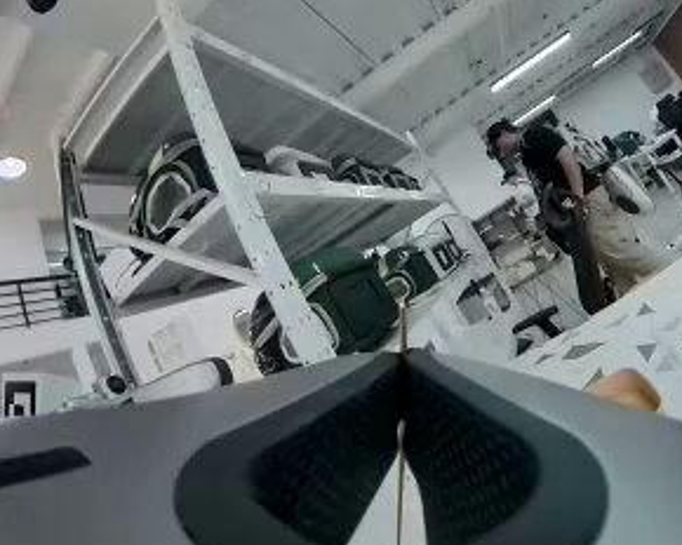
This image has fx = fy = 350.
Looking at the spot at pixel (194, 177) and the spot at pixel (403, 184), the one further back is the spot at pixel (403, 184).
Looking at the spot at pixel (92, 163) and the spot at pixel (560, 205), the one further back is the spot at pixel (560, 205).
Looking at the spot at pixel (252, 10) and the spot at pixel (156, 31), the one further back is the spot at pixel (252, 10).
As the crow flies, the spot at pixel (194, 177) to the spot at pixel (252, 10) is 1.702 m.
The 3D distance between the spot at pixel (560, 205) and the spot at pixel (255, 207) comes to 1.109 m.
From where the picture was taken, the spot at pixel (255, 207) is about 0.612 m away.
